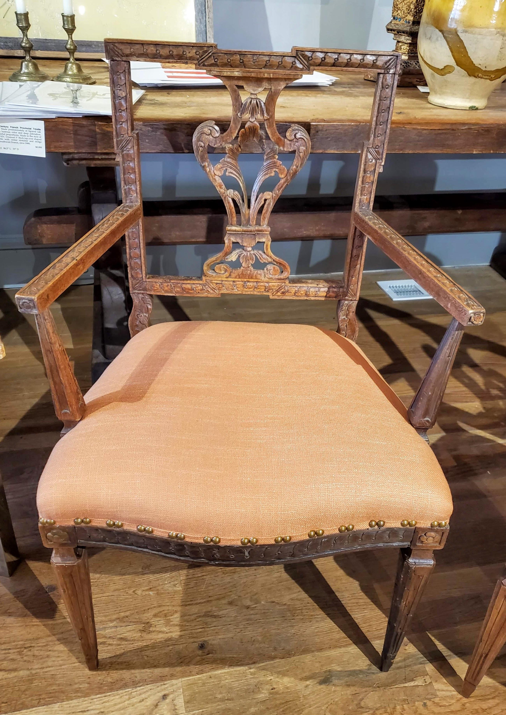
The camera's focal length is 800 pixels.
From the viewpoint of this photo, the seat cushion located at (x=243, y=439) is 121.6 cm away.
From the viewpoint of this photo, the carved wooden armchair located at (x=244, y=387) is 132.0 cm away.
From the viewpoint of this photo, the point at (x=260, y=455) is 119.1 cm away.
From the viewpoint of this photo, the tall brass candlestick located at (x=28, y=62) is 169.6 cm away.
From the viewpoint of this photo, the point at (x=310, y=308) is 246.3 cm away.
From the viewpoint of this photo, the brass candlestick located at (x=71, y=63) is 172.6 cm away.
